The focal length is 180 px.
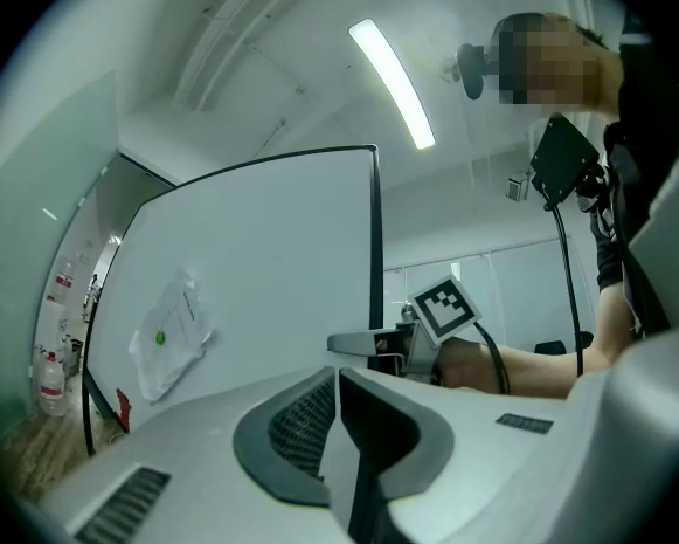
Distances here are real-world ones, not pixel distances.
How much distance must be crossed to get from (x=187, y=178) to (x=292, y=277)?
6.727 feet

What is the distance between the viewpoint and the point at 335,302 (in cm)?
27.3

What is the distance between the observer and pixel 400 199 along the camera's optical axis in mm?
2779

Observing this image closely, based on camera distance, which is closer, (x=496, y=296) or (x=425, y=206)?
(x=496, y=296)

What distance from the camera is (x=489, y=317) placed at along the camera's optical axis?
1.618 meters

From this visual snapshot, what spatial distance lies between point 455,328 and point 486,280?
227.9 centimetres

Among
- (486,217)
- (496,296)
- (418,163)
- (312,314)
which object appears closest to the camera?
(312,314)

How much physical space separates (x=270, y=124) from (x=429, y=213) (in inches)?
99.38

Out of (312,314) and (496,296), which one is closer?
(312,314)

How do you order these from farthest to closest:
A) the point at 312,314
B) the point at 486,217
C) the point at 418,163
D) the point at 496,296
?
the point at 418,163, the point at 486,217, the point at 496,296, the point at 312,314

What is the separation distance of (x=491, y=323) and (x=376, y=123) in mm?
2721

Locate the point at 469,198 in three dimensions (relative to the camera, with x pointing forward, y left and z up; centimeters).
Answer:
(210.7, -185.1, 107.4)

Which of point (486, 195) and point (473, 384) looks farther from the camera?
point (486, 195)

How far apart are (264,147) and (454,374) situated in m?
2.790

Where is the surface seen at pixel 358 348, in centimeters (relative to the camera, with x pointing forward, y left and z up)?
(21.6, -2.4, -9.8)

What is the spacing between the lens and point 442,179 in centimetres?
239.3

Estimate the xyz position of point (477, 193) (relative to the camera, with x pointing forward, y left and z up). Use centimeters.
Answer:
(204.2, -196.1, 114.0)

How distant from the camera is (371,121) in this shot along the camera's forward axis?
1781 mm

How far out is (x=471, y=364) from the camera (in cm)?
16.3

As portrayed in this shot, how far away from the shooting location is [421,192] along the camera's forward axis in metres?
2.570

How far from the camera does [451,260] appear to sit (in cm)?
208.1

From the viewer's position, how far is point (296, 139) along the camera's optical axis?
196.4cm

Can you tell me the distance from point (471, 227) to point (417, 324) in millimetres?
2581
